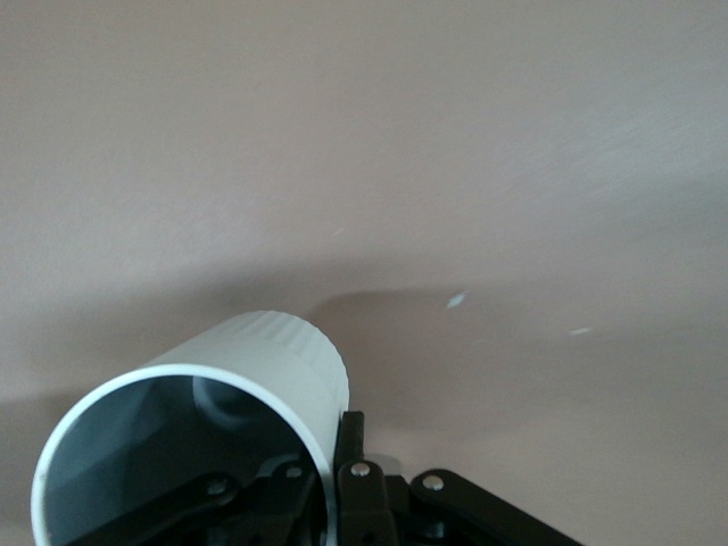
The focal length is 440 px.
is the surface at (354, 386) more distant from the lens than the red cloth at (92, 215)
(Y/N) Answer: This photo doesn't show any red cloth.
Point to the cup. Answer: (245, 375)
